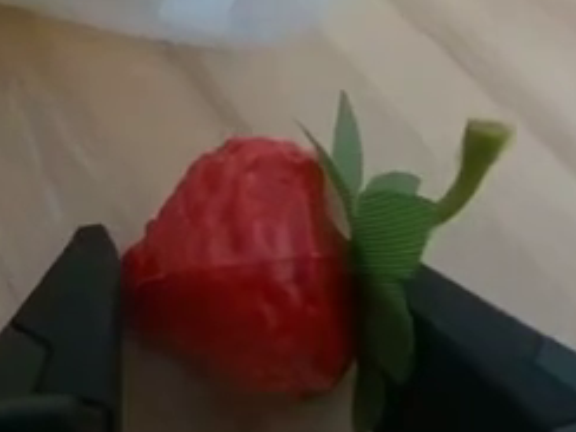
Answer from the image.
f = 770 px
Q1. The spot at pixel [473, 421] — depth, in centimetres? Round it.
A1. 8 cm or so.

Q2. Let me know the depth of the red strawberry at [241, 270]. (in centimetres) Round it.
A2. 9 cm.

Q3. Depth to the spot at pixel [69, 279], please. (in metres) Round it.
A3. About 0.09 m.

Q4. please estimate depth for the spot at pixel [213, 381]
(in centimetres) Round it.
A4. About 11 cm from the camera.

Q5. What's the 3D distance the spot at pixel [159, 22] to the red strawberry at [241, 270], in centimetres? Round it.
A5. About 5 cm apart.

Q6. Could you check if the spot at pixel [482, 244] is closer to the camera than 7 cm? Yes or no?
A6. No

